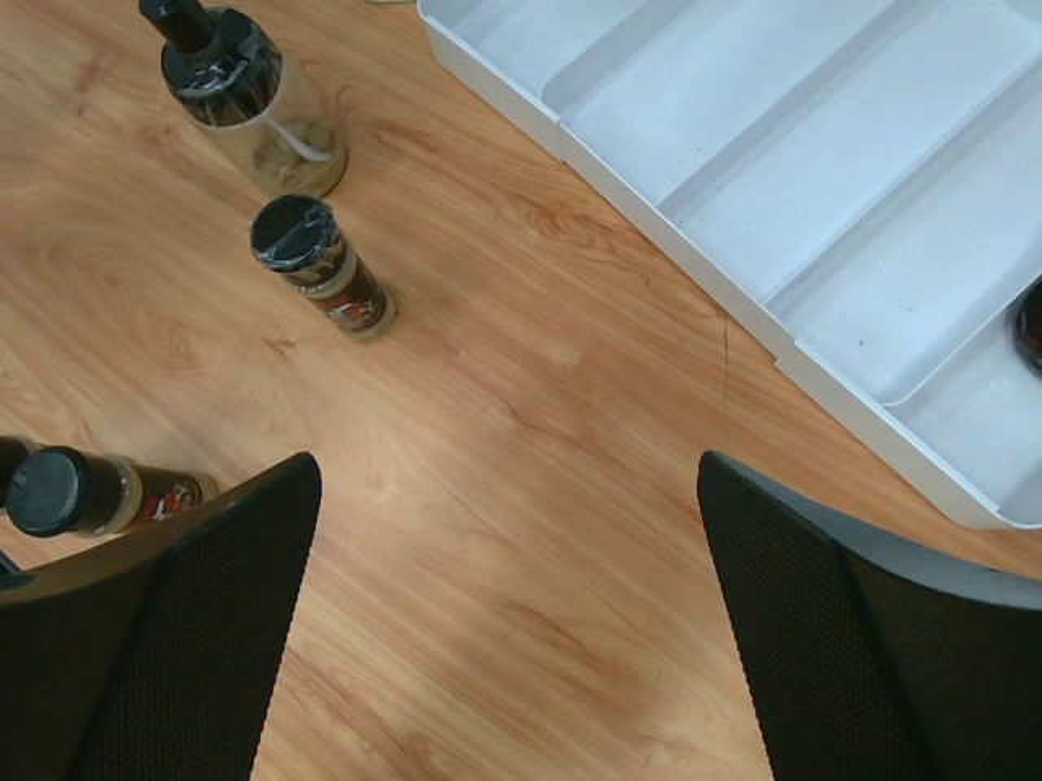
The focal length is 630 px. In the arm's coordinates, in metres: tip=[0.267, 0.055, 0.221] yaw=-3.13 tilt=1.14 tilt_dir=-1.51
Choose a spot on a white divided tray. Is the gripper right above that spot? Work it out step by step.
White divided tray: pixel (831, 158)
Going straight down, the gripper lands at: (554, 526)
Error right in the picture ≈ 0.169 m
Error up in the picture ≈ 0.212 m
Picture right, in the arm's axes = (cos(yaw), sin(yaw)) = (cos(-3.13), sin(-3.13)) = (-1.000, -0.012)
Picture up, in the arm's axes = (-sin(yaw), cos(yaw)) = (0.012, -1.000)
Move = error right × picture right + error up × picture up = 0.169 × (-1.000, -0.012) + 0.212 × (0.012, -1.000) = (-0.166, -0.214) m
Goal = tip + move = (0.267, 0.055) + (-0.166, -0.214) = (0.101, -0.159) m
Distance to move = √((-0.166)² + (-0.214)²) = 0.271 m
Lined up (within 0.02 m)? 0.271 ≥ 0.02, so no
